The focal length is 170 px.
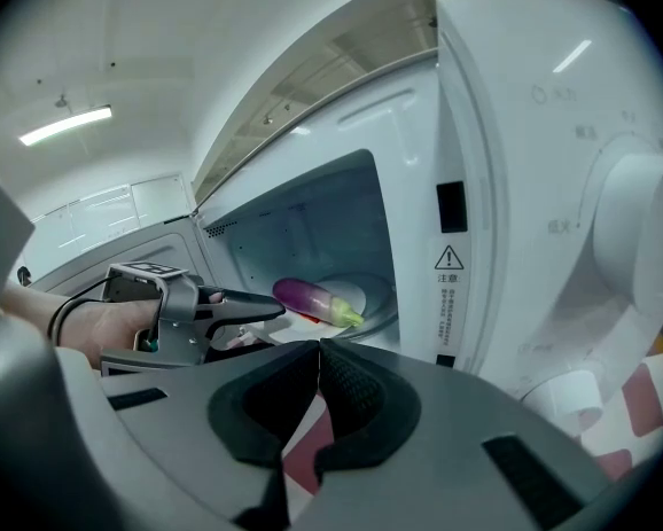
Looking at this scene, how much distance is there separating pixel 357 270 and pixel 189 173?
12.392ft

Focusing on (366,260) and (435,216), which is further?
(366,260)

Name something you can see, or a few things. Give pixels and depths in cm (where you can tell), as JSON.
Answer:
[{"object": "eggplant", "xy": [306, 298]}, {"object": "round white glossy plate", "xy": [349, 293], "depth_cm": 30.5}]

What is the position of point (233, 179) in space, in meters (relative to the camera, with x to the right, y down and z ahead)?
(-0.094, -0.082, 0.140)

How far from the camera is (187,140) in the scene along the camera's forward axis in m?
2.057

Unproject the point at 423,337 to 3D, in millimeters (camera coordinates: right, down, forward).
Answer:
(60, 48, 103)

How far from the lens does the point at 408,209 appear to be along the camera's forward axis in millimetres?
78

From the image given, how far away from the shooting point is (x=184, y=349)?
11.8 centimetres

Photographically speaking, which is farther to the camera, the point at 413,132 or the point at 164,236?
the point at 164,236

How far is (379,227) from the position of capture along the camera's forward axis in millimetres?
348

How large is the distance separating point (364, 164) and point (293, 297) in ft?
0.654

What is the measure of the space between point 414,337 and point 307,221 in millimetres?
390

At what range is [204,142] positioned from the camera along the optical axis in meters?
1.693

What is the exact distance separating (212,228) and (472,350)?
35.0cm

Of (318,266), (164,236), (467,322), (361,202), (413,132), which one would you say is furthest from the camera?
(318,266)

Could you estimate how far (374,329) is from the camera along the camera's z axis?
211 mm

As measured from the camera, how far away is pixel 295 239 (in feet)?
1.416

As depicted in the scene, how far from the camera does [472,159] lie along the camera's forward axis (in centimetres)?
5.2
